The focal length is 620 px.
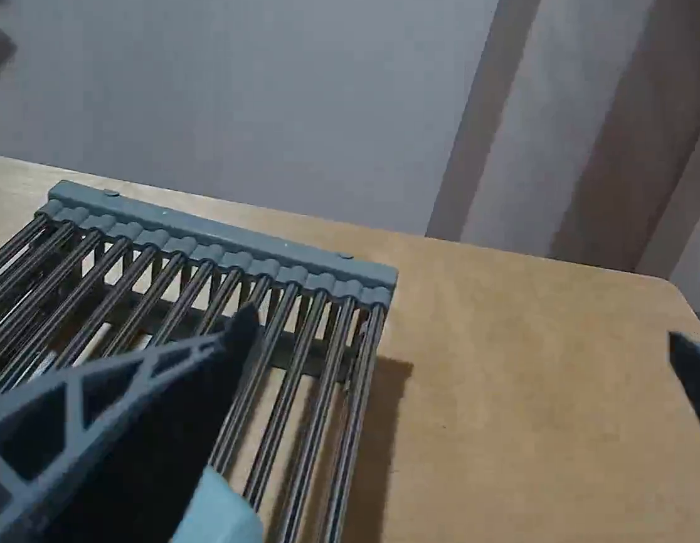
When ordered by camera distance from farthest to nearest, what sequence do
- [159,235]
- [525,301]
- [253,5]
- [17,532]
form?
[253,5] > [525,301] > [159,235] > [17,532]

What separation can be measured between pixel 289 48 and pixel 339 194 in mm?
407

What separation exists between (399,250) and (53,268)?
29.0 centimetres

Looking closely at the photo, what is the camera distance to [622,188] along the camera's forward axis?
1809mm

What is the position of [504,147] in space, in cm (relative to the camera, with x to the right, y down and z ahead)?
(44.2, -35.1, 174.1)

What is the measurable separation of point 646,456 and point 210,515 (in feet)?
1.128

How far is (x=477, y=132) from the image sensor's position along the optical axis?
1720 millimetres

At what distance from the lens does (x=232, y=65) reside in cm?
162.1

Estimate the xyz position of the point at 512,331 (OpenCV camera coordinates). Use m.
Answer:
(0.130, 0.054, 0.499)

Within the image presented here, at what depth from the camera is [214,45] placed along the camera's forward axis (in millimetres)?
1592

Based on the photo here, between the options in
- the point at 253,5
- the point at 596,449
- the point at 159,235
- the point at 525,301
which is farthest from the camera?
the point at 253,5

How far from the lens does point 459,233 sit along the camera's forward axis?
6.308ft

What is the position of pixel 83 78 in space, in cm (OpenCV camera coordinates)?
(-72.9, -50.0, 165.6)

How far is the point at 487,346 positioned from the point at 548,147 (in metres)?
1.404

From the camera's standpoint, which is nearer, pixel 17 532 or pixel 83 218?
pixel 17 532

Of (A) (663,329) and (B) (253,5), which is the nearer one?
(A) (663,329)

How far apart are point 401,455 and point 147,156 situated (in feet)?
5.199

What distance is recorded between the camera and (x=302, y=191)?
162.3 centimetres

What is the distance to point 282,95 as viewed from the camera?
4.830 ft

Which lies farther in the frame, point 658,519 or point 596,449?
point 596,449

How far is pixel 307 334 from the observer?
33.4cm

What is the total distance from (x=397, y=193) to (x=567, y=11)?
26.82 inches

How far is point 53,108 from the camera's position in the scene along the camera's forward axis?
67.23 inches
